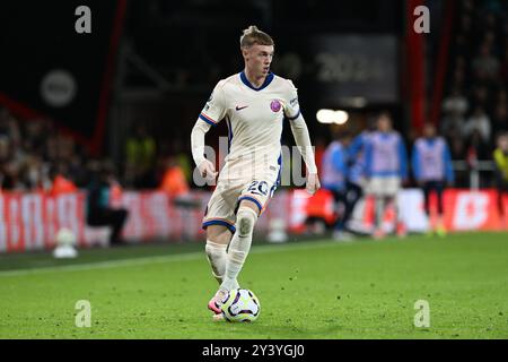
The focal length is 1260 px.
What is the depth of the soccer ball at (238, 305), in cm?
1000.0
